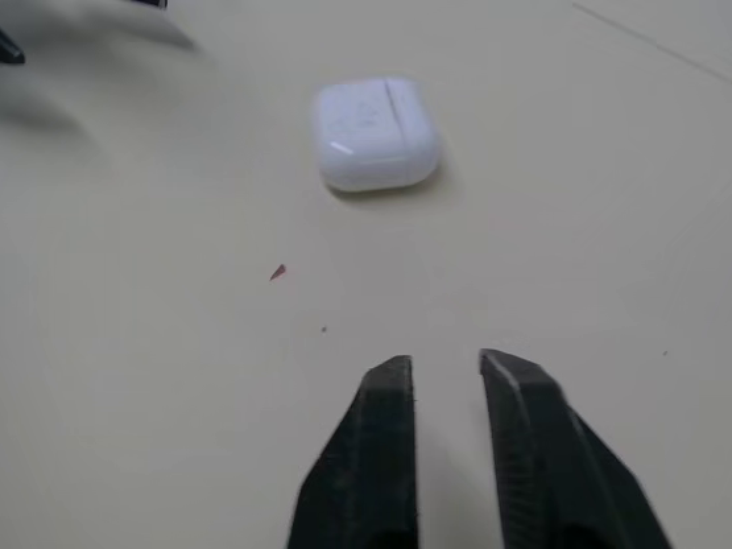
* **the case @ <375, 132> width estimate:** 4.3 cm
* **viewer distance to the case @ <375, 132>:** 17.8 cm
